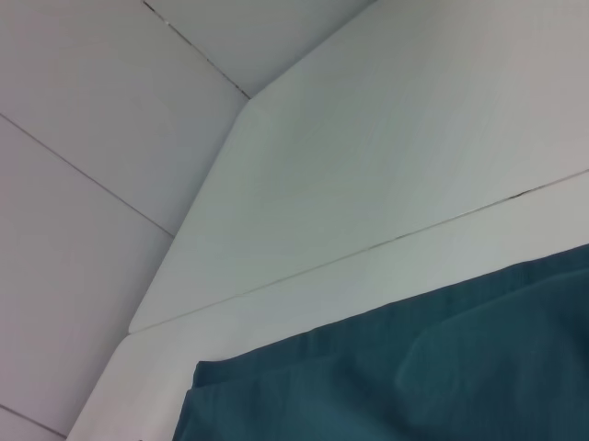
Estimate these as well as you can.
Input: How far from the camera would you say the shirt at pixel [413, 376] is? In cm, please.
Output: 38.2 centimeters
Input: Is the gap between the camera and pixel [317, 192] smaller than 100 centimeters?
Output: Yes
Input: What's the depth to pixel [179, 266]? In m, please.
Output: 0.902 meters
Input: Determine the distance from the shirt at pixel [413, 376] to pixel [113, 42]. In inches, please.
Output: 34.9 inches
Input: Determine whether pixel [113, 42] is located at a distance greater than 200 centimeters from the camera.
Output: No
